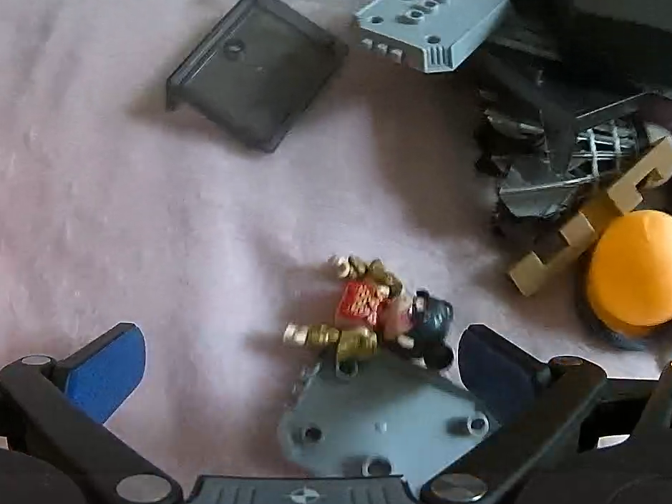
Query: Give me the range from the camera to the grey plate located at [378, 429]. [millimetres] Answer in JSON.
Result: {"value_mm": 154}
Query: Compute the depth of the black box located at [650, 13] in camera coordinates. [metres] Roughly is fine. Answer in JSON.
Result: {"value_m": 0.15}
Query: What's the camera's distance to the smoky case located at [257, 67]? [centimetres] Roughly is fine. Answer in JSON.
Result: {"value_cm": 21}
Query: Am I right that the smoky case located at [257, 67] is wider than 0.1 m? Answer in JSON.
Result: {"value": false}
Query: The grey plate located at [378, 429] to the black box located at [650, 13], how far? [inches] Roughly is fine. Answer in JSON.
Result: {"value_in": 7}
